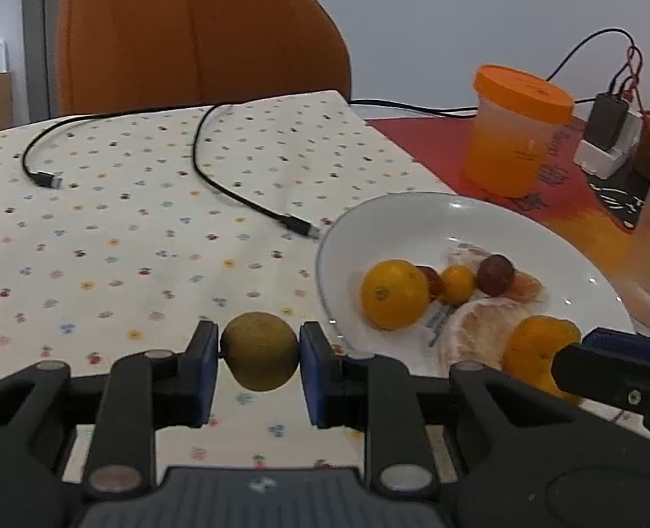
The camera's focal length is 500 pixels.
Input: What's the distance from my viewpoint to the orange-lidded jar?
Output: 0.409m
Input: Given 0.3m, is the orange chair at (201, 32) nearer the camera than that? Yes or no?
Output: no
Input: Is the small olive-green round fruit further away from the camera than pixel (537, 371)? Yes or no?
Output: no
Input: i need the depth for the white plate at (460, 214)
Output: 0.340m
